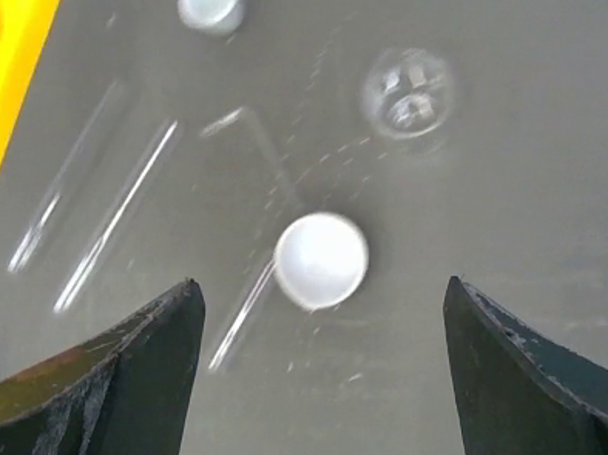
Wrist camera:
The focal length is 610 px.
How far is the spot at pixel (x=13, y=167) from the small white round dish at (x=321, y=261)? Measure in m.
0.289 metres.

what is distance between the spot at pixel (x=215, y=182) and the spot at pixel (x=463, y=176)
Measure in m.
0.191 metres.

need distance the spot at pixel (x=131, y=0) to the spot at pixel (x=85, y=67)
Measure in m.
0.069 metres.

